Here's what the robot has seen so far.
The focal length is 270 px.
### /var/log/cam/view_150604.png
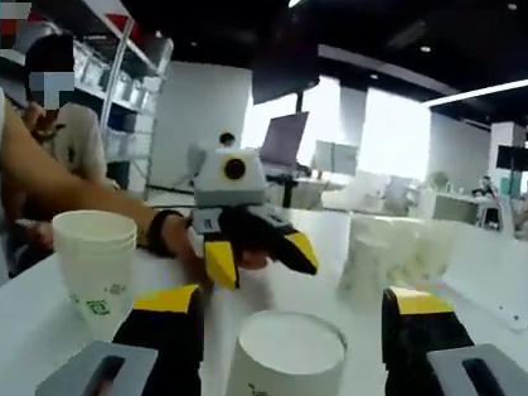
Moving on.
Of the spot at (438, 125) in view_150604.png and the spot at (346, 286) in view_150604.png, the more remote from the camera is the spot at (438, 125) in view_150604.png.
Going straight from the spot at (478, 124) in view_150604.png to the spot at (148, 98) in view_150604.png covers 20.9 feet.
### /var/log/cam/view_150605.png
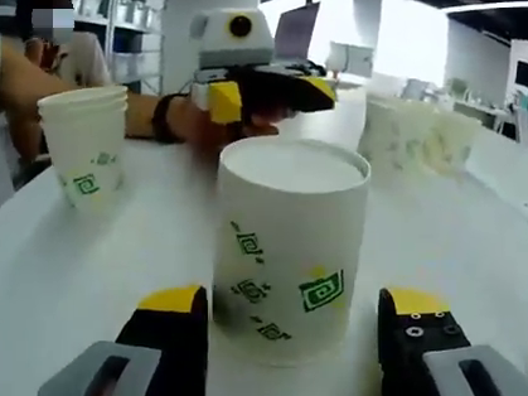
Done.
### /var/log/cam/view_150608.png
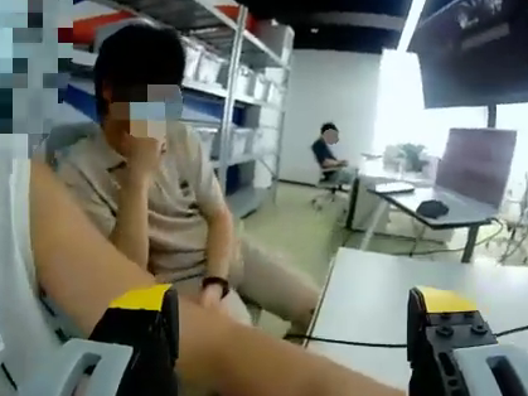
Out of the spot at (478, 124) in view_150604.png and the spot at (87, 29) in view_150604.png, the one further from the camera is the spot at (478, 124) in view_150604.png.
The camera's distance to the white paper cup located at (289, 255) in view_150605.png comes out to 0.3 feet.
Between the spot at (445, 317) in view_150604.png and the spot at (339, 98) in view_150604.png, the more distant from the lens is the spot at (339, 98) in view_150604.png.
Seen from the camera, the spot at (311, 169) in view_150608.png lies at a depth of 15.3 feet.
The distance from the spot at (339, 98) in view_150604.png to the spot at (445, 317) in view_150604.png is 15.9 feet.
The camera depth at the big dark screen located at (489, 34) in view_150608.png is 1.3 feet.
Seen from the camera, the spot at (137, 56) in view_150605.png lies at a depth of 8.1 feet.
